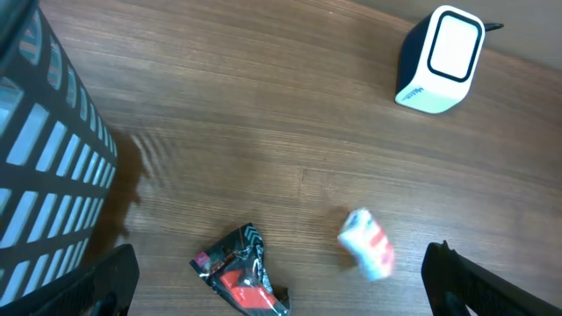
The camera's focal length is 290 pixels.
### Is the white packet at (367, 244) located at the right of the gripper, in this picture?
Yes

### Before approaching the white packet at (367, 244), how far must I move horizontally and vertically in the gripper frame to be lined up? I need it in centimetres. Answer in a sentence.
It's 10.2 centimetres to the right and 16.7 centimetres down.

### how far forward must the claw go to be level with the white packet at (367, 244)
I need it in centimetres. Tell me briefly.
18.6 centimetres ahead.

